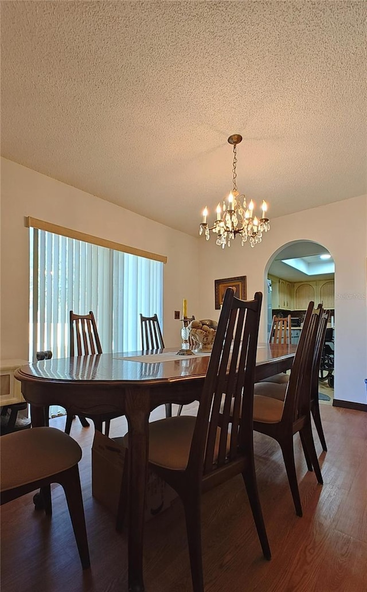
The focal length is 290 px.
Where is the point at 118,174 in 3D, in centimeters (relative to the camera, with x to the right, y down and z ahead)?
(-66, -124, 294)

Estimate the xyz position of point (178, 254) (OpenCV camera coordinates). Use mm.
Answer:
(-88, -669, 4637)

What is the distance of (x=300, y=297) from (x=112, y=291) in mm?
5974

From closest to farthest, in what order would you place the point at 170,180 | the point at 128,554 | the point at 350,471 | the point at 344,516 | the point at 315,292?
the point at 128,554 → the point at 344,516 → the point at 350,471 → the point at 170,180 → the point at 315,292

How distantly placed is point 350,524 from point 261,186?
295cm

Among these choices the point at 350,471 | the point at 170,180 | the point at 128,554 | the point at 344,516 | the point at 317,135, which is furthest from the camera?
the point at 170,180

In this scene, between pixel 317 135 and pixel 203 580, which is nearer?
pixel 203 580

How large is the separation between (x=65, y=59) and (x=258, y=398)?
2304 millimetres

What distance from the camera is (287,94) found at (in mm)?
1866

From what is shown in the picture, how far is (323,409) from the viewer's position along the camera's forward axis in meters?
3.33

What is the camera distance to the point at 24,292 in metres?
2.77

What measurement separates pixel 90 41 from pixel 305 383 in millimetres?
2264

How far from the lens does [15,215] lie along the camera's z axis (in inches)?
107

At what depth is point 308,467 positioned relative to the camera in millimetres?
1920

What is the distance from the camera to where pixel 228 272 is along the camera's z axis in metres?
4.63

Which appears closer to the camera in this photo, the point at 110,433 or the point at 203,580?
the point at 203,580

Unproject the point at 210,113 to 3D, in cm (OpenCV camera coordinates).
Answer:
(19, -129, 204)

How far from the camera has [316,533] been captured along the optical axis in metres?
1.34

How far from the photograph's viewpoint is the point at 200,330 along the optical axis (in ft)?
7.18

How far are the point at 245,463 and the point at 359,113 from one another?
238cm

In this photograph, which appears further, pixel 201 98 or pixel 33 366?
pixel 201 98

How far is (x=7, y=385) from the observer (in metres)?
2.32

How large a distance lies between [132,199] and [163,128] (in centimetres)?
139
